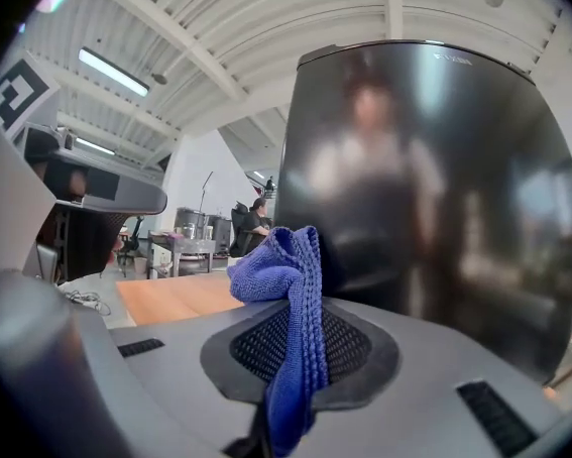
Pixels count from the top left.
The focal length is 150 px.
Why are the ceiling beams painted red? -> They aren't red, they're white.
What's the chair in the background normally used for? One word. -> Sitting
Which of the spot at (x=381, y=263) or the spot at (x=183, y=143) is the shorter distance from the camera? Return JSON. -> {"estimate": "spot at (x=381, y=263)"}
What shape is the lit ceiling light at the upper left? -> It's a long, thin rectangle.
